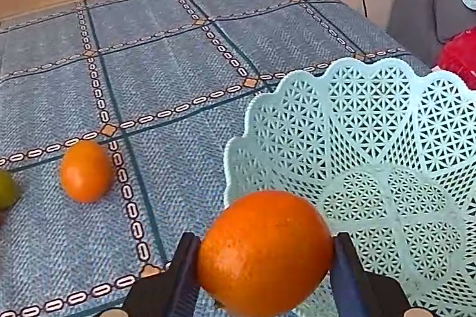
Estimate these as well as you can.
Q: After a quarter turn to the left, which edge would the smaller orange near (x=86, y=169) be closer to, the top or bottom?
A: bottom
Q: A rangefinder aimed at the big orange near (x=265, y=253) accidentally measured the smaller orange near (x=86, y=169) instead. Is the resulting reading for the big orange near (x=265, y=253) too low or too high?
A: too high
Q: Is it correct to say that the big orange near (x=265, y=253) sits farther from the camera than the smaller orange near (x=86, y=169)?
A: no
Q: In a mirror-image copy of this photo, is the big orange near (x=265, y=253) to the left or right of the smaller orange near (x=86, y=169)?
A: left
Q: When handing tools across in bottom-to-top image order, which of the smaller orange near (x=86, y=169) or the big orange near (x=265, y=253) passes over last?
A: the smaller orange
